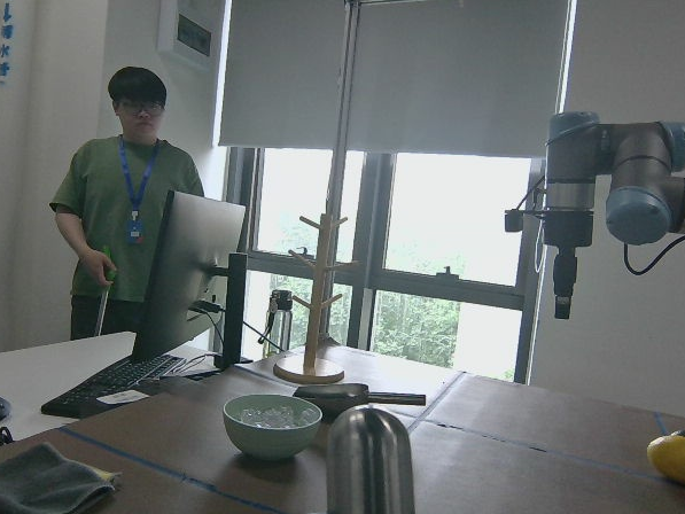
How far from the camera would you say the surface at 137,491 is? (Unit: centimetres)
roughly 59 cm
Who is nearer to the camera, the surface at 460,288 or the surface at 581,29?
the surface at 581,29
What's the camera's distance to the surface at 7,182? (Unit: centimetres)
roughly 223 cm
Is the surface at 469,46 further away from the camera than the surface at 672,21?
yes
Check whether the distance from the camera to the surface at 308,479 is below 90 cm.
yes
